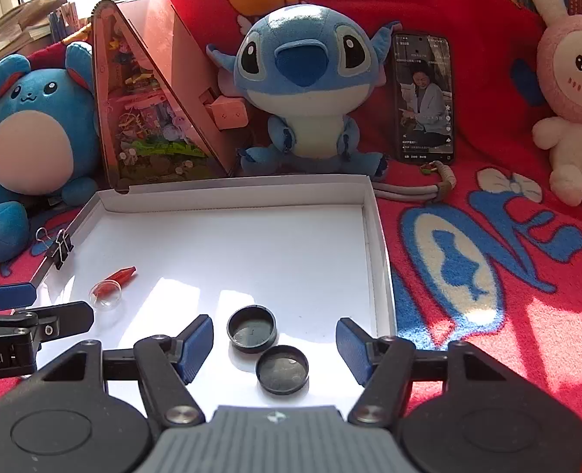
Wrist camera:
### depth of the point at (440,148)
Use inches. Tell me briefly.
The distance between the lens and the point at (440,148) is 14.2 inches.

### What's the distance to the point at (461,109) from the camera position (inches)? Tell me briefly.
The distance from the camera to the point at (461,109) is 13.6 inches.

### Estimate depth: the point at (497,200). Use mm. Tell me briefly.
The point at (497,200) is at a depth of 295 millimeters.

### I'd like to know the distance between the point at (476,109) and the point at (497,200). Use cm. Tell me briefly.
The real-world distance between the point at (476,109) and the point at (497,200) is approximately 13.2 centimeters.

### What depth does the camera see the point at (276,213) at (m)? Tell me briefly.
The camera sees the point at (276,213) at a depth of 0.310 meters.

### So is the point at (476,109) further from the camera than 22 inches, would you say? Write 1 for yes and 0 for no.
0

